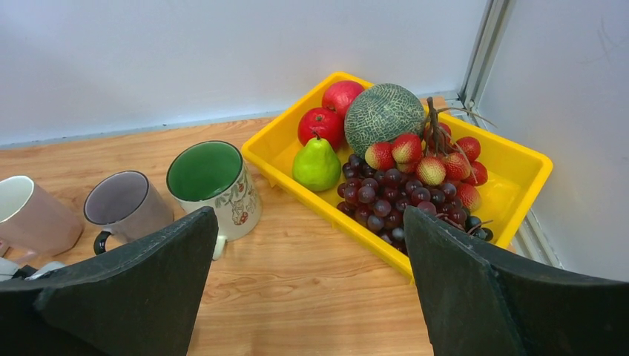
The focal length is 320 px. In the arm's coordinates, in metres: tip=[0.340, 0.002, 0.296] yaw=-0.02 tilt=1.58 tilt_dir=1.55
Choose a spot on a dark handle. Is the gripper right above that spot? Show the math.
Dark handle: pixel (101, 239)
Where the gripper would land: (335, 349)
Error right in the image ~ -0.287 m
Error up in the image ~ 0.114 m
Image right, in the arm's axes = (cos(yaw), sin(yaw)) = (cos(-0.02), sin(-0.02)) = (1.000, -0.020)
Image up, in the arm's axes = (-sin(yaw), cos(yaw)) = (0.020, 1.000)
Move = error right * image right + error up * image up = -0.287 * (1.000, -0.020) + 0.114 * (0.020, 1.000) = (-0.285, 0.120) m
Target = tip + move = (0.340, 0.002) + (-0.285, 0.120) = (0.055, 0.122) m
Distance to move = sqrt((-0.285)**2 + 0.120**2) = 0.309 m
Lined up (within 0.02 m)? 0.309 >= 0.02, so no
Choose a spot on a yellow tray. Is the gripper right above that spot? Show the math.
Yellow tray: pixel (518, 166)
Where the gripper would land: (335, 349)
Error right in the image ~ 0.270 m
Error up in the image ~ 0.212 m
Image right, in the arm's axes = (cos(yaw), sin(yaw)) = (cos(-0.02), sin(-0.02)) = (1.000, -0.020)
Image up, in the arm's axes = (-sin(yaw), cos(yaw)) = (0.020, 1.000)
Move = error right * image right + error up * image up = 0.270 * (1.000, -0.020) + 0.212 * (0.020, 1.000) = (0.274, 0.207) m
Target = tip + move = (0.340, 0.002) + (0.274, 0.207) = (0.614, 0.209) m
Distance to move = sqrt(0.274**2 + 0.207**2) = 0.343 m
Lined up (within 0.02 m)? 0.343 >= 0.02, so no
